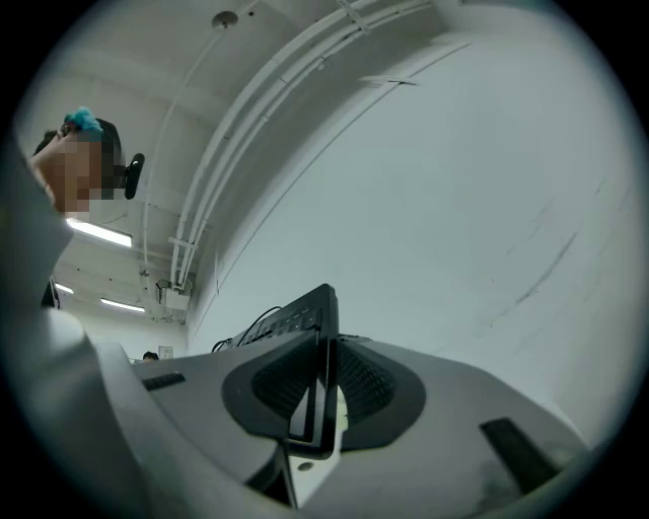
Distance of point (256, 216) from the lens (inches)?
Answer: 53.2 in.
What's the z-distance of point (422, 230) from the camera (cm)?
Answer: 41.0 cm.
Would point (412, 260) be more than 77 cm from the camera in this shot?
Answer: Nope.
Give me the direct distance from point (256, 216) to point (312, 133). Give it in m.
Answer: 0.914 m.
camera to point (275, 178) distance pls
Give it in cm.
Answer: 131.1 cm.
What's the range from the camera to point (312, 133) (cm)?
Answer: 111.9 cm.
